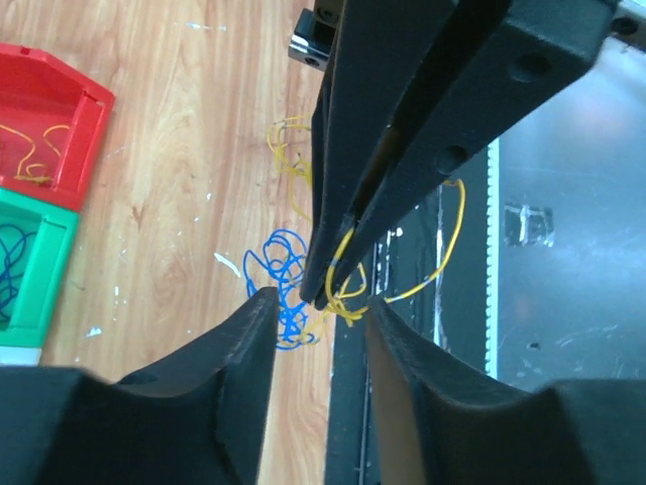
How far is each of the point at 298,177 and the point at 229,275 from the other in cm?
12.2

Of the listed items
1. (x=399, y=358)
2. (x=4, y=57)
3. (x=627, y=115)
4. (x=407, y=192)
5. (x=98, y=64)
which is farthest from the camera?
(x=627, y=115)

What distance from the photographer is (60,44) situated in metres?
0.448

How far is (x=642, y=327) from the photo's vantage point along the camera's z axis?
18.37 inches

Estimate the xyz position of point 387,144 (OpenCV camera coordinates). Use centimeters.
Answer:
(1.8, -2.8, 12.4)

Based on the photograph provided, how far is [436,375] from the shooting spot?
0.262 ft

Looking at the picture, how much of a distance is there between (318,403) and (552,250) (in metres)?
0.297

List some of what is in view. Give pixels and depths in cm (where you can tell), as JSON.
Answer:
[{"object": "blue cable", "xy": [281, 268]}, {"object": "red bin", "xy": [84, 152], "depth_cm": 39.7}, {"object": "yellow cable", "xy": [452, 243]}]

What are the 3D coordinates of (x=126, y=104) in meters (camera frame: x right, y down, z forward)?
(-0.201, -0.141, 0.445)

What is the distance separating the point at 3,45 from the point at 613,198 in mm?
621

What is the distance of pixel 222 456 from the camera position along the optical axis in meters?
0.074

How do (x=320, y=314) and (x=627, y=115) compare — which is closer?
(x=320, y=314)

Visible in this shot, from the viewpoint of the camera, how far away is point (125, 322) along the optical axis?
16.03 inches

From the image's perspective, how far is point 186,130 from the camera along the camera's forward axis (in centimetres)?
44.7

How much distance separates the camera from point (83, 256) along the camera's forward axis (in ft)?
1.355

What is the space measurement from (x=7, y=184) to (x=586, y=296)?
1.833 feet

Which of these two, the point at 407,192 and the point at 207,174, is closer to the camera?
the point at 407,192

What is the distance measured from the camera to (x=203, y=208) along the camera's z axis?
435 mm
